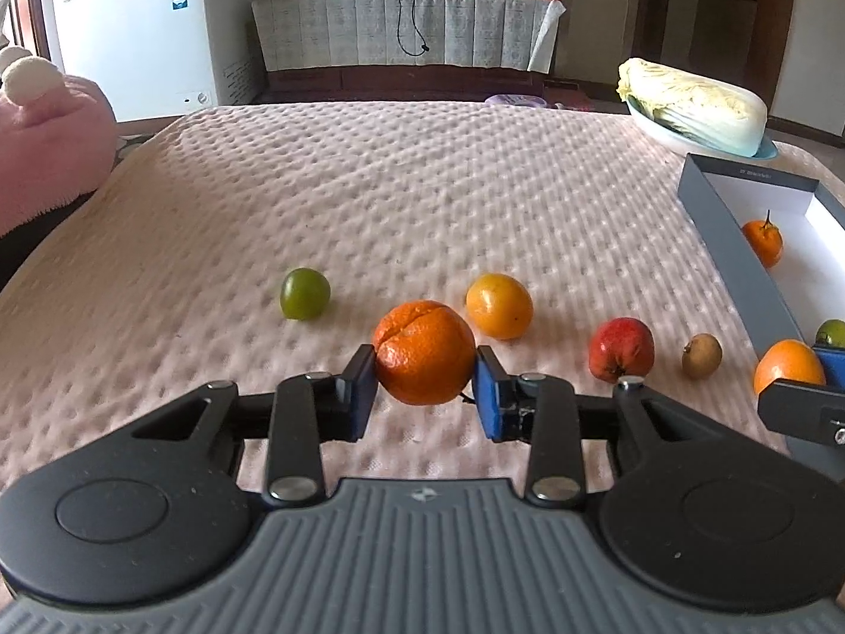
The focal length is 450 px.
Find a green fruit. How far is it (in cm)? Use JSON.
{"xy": [305, 293], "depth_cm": 23.4}
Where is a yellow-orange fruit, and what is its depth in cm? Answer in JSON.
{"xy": [499, 305], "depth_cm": 22.2}
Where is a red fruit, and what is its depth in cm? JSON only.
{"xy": [621, 350], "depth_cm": 19.3}
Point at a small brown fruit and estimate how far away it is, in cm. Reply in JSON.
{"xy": [701, 356], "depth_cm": 19.8}
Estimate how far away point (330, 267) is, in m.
0.280
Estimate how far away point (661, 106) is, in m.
0.460
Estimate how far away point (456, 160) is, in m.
0.402
